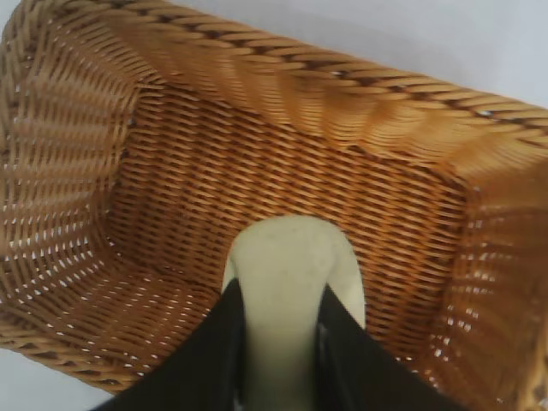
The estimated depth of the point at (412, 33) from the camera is 270 mm.
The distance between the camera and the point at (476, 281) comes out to 247 mm.
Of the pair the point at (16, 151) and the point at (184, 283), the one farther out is the point at (184, 283).
